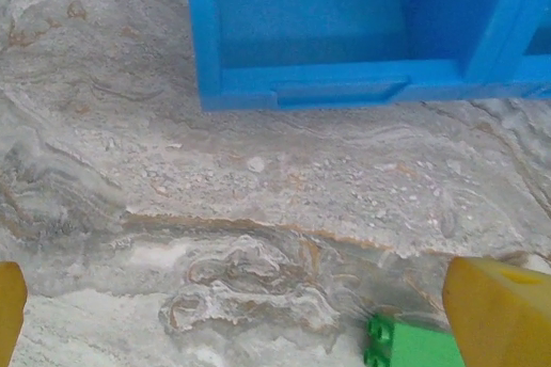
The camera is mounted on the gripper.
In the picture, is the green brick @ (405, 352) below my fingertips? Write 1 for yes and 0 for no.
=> 1
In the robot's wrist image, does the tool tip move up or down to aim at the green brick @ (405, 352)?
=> Down
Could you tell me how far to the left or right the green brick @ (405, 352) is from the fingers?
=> Right 0.088 m
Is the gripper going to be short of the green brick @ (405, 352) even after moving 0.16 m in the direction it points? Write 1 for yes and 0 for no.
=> 0
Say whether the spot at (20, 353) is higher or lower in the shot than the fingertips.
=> Lower
